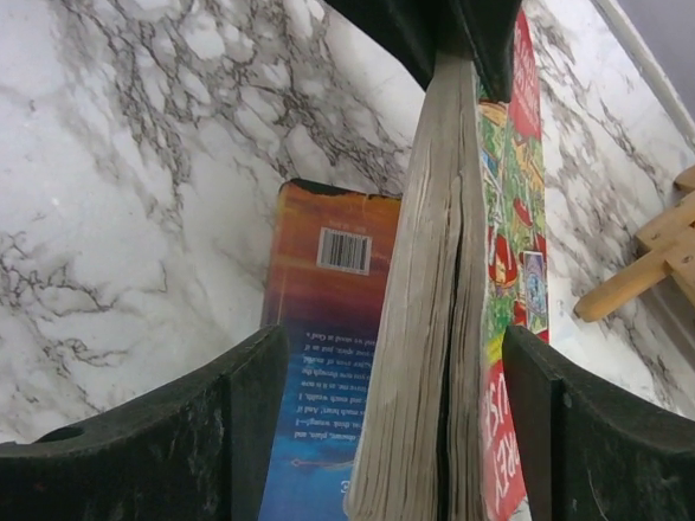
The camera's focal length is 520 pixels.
Compared with the jaws, the book seen at [435, 493] is off to the right.
In this image, the depth of the book seen at [435, 493] is roughly 5.6 inches.
